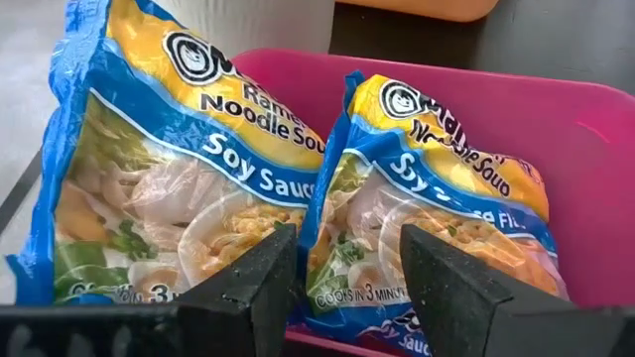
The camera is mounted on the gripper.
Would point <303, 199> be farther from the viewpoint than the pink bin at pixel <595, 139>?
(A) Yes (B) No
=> B
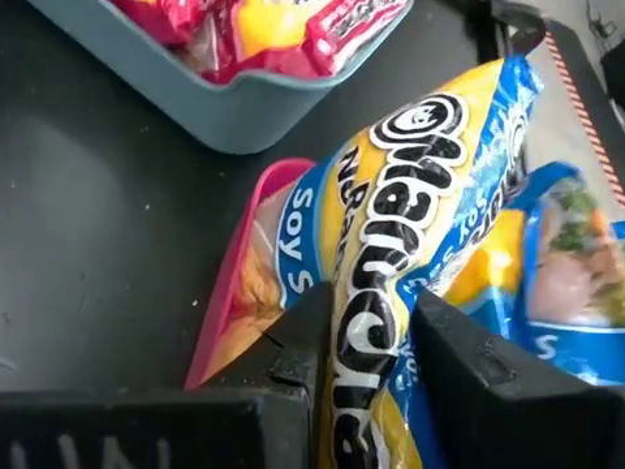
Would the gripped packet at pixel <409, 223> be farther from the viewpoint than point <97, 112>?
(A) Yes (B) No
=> B
